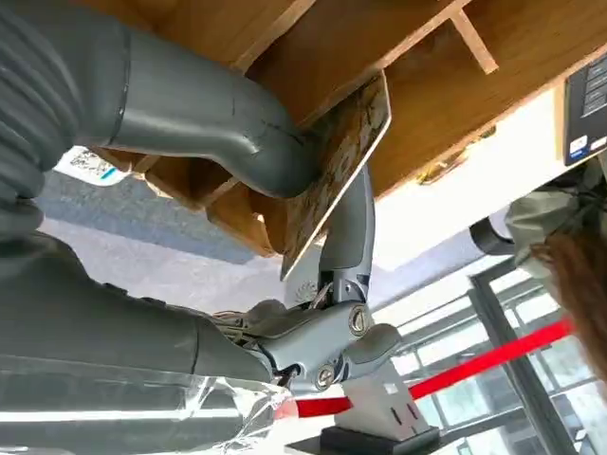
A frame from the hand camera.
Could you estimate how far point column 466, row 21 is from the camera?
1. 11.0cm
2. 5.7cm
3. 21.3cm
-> 1. 11.0cm
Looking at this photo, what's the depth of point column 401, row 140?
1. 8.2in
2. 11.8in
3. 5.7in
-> 3. 5.7in
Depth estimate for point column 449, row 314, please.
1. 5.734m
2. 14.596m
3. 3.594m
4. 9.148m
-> 3. 3.594m
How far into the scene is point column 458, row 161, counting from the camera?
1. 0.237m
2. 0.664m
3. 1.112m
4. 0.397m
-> 4. 0.397m
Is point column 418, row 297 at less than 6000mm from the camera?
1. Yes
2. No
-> 1. Yes
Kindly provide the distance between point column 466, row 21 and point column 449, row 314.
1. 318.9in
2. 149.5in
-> 2. 149.5in
